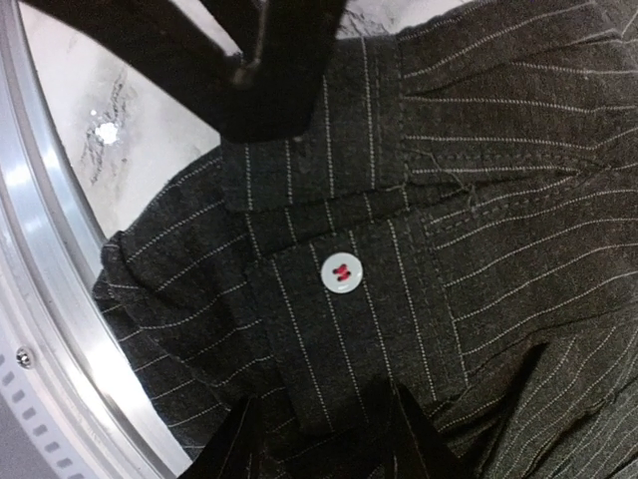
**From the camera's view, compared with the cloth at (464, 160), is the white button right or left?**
Left

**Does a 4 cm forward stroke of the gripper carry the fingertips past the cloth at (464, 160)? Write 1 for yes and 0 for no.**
1

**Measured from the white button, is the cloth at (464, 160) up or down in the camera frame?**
Up

